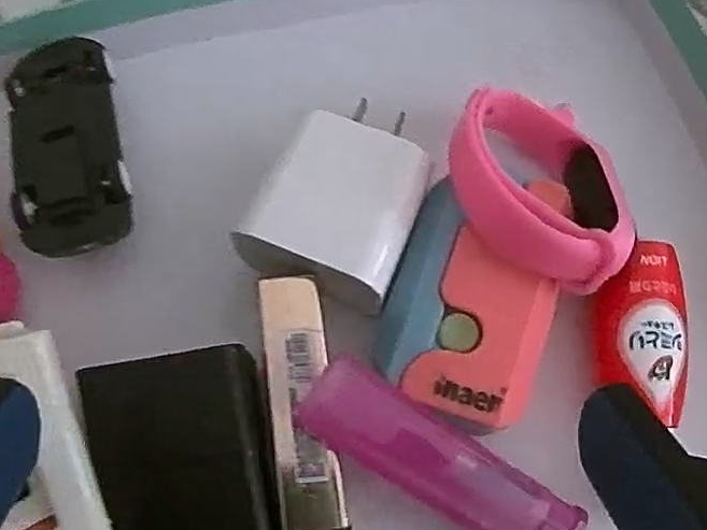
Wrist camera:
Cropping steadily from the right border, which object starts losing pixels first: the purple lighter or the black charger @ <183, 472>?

the purple lighter

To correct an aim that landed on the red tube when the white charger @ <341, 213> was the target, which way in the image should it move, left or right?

left

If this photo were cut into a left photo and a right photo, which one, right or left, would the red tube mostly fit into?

right

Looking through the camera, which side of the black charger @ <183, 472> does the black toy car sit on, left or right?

left

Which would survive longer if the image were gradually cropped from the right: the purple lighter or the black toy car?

the black toy car

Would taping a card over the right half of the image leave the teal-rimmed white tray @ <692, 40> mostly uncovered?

no

